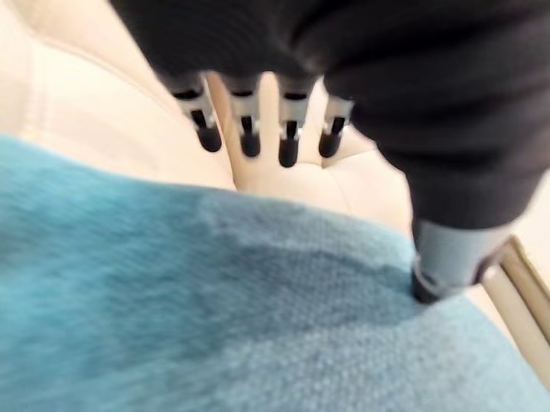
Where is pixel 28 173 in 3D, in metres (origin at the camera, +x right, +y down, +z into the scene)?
(-0.081, -0.013, 0.083)

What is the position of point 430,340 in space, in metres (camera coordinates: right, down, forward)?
(0.047, 0.040, 0.082)

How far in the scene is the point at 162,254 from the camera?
84 millimetres

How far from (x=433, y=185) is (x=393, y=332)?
48mm

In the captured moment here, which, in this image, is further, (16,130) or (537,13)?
(16,130)

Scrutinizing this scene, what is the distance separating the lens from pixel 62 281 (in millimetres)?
73

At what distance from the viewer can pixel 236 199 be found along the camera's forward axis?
0.100 m

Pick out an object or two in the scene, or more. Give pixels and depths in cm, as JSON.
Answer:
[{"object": "teal cushion", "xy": [215, 301], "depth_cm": 7.2}]

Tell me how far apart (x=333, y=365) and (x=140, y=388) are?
0.049 m

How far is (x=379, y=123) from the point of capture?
5.6 centimetres

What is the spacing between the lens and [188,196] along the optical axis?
0.101 meters

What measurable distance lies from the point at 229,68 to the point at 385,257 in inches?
3.27

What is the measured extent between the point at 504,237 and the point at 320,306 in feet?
0.163

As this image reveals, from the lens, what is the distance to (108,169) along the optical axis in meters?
0.174

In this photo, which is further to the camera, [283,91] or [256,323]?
[283,91]

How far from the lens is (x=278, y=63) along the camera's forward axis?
73 mm

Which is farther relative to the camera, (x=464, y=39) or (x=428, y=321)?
(x=428, y=321)

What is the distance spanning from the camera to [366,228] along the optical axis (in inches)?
4.03
